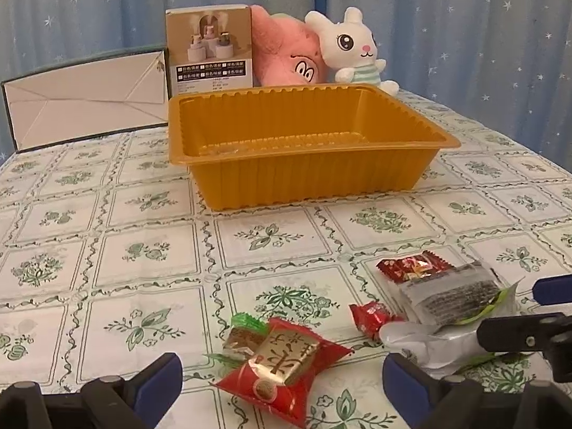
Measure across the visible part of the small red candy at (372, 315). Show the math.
Real size: about 2.1 cm
Endpoints: (357, 328), (384, 306)
Size in pixels = sqrt((384 - 357)^2 + (328 - 306)^2) = 35 px
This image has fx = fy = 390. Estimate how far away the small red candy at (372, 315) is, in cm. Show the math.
Depth = focal length * real size / size in pixels = 390 * 2.1 / 35 = 23.4 cm
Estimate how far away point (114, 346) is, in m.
0.22
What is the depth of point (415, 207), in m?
0.36
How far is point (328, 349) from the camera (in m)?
0.20
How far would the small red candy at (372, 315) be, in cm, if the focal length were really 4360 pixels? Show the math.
Depth = focal length * real size / size in pixels = 4360 * 2.1 / 35 = 261.6 cm
